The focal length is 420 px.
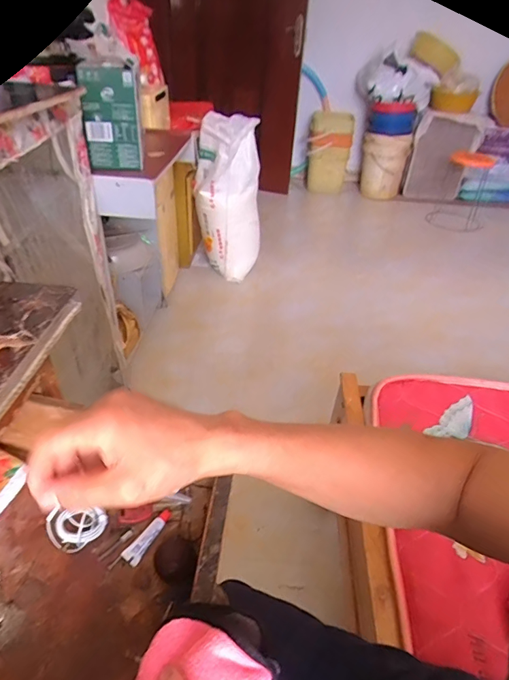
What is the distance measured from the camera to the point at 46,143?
30.29 inches

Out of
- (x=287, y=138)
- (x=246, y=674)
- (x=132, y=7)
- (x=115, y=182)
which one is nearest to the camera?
(x=246, y=674)

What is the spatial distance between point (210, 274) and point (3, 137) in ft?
4.399

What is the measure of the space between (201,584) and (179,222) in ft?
5.312

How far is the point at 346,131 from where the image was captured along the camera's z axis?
2313 millimetres

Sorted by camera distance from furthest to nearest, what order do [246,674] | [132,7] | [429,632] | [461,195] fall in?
[461,195] > [132,7] > [429,632] > [246,674]

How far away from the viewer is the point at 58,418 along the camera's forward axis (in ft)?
1.511

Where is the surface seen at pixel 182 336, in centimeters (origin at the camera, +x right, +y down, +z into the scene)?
(-31.7, -1.6, 185.6)

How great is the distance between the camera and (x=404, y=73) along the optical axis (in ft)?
6.488

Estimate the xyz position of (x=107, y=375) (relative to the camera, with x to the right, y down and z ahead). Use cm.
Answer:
(-41.9, 10.2, 120.6)

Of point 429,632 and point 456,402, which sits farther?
point 456,402

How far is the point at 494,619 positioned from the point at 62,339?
92.5cm

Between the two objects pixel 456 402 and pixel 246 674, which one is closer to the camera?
pixel 246 674

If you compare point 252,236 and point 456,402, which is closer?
point 456,402

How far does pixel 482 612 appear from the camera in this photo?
60.6cm

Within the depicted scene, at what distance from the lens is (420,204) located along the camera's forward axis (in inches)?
92.92

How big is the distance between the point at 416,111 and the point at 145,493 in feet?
7.874

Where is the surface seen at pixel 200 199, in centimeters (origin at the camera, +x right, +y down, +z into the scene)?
(-22.8, -58.9, 178.7)

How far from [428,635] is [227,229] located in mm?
1575

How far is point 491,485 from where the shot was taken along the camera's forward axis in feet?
1.035

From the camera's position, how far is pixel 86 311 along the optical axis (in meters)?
1.052

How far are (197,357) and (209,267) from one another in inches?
17.34

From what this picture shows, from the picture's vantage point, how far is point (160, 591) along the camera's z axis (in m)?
0.416
